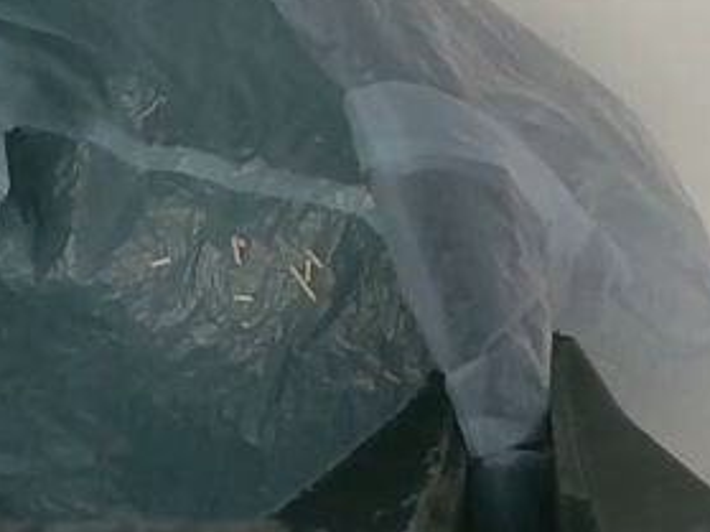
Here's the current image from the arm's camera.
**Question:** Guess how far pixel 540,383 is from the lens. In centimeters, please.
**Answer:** 11.0 cm

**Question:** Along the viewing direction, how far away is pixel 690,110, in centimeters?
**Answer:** 35.7 cm

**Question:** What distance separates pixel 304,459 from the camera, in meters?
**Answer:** 0.269 m

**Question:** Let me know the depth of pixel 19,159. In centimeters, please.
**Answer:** 29.9 cm

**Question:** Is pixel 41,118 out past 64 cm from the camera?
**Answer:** no

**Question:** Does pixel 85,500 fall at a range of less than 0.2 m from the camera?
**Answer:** no

